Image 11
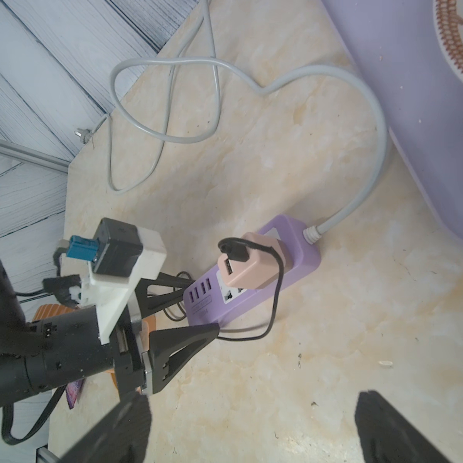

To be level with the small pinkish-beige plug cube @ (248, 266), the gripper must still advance 10 cm.
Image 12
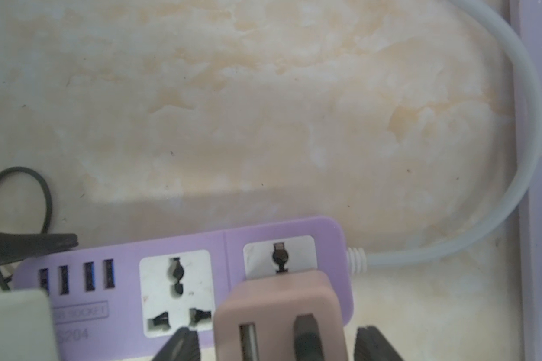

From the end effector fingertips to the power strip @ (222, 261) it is 4 cm.
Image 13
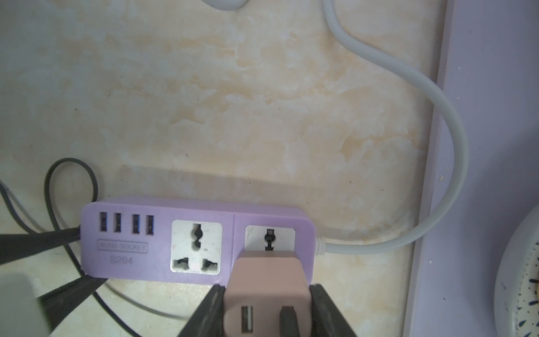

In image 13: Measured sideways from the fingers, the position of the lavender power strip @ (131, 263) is 9 cm left.
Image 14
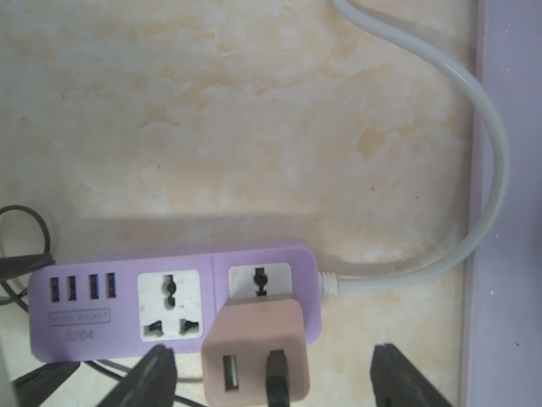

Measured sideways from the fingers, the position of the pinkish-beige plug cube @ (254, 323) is 1 cm left.
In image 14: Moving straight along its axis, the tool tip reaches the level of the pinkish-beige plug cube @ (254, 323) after 2 cm.
